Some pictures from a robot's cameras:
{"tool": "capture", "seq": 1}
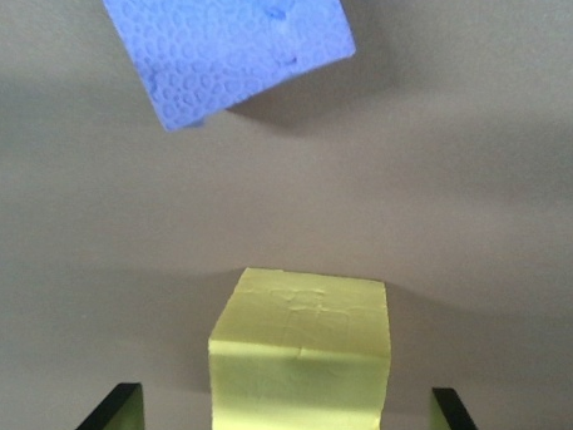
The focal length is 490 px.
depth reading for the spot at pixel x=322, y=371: 0.16m.
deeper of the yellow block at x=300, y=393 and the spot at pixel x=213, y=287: The spot at pixel x=213, y=287.
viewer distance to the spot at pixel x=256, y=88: 0.13m.
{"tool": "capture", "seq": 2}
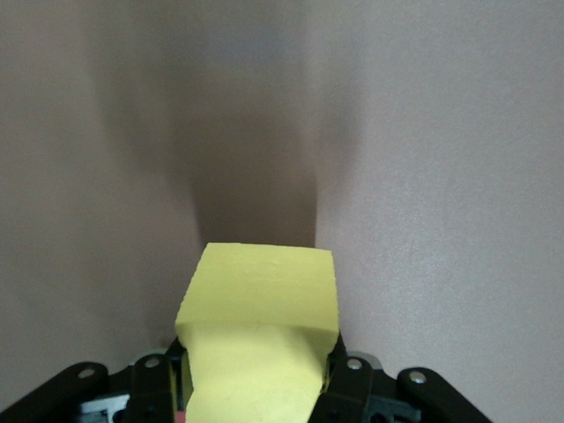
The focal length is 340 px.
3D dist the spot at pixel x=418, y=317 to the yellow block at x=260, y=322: 0.13m.
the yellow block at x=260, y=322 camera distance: 0.12m.
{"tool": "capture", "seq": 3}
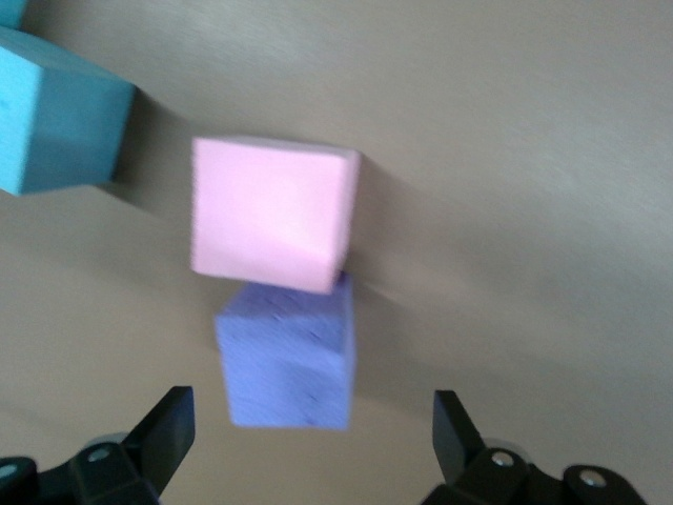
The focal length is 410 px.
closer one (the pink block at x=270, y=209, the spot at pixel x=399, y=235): The pink block at x=270, y=209.
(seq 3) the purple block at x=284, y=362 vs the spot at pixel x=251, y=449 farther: The spot at pixel x=251, y=449.
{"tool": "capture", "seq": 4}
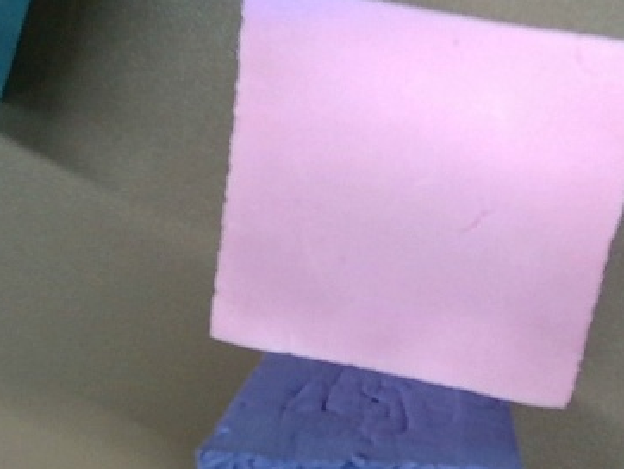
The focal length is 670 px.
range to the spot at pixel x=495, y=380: 0.11m.
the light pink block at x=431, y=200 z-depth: 0.10m.
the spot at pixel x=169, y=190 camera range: 0.18m.
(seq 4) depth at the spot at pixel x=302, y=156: 0.11m.
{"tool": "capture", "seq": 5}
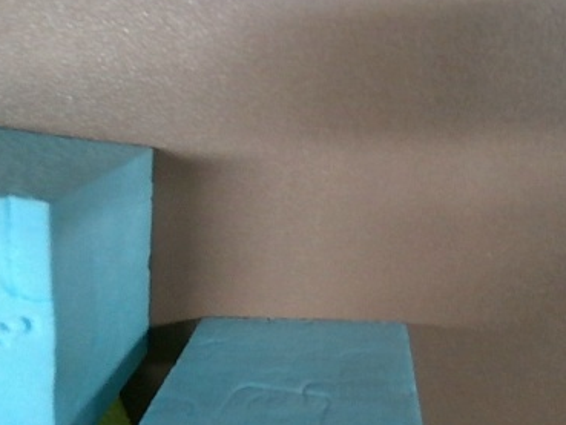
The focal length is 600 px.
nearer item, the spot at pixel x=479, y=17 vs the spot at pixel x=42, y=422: The spot at pixel x=42, y=422.
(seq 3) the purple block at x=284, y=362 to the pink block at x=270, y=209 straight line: 0.07m.
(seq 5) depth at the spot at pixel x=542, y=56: 0.15m.
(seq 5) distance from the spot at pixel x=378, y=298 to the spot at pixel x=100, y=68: 0.10m.
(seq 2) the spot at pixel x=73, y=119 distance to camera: 0.20m.
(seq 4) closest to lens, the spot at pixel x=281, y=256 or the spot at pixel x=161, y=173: The spot at pixel x=281, y=256.
